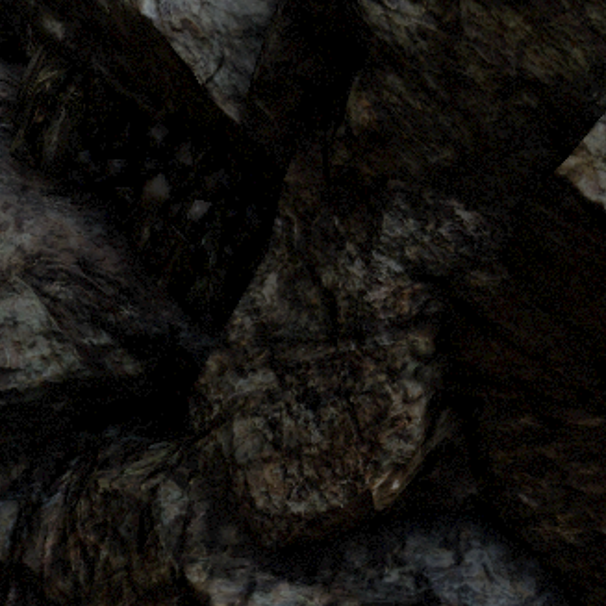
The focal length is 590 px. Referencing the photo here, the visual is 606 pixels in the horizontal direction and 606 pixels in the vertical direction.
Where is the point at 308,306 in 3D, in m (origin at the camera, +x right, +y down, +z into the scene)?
(0.05, 0.01, 2.85)

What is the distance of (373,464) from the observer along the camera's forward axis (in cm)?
247

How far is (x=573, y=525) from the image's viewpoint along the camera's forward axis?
273 cm

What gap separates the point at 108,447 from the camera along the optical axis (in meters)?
3.39

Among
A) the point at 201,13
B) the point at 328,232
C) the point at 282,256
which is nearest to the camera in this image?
the point at 328,232

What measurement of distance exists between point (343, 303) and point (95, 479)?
1499 mm

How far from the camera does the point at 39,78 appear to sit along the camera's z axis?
4.31m

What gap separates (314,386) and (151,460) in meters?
0.97

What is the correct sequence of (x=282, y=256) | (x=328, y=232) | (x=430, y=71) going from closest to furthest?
(x=430, y=71) → (x=328, y=232) → (x=282, y=256)

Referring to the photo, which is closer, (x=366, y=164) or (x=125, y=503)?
(x=366, y=164)

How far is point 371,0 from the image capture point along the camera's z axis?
2.23 m

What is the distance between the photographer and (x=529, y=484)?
9.11 ft

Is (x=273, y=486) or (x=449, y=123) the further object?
(x=273, y=486)

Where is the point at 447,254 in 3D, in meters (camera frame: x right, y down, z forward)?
(0.62, -0.20, 2.42)

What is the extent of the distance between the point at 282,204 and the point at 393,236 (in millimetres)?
696

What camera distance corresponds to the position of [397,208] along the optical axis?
2.50 m

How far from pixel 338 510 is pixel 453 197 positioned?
54.7 inches

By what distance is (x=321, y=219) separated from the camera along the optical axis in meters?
2.82

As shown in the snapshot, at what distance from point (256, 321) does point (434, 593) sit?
1490 millimetres

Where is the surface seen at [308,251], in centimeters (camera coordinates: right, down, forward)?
(5, -26, 288)

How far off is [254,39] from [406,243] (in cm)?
154

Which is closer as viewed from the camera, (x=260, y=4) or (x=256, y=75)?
(x=256, y=75)

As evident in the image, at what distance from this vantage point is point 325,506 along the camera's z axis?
2534mm
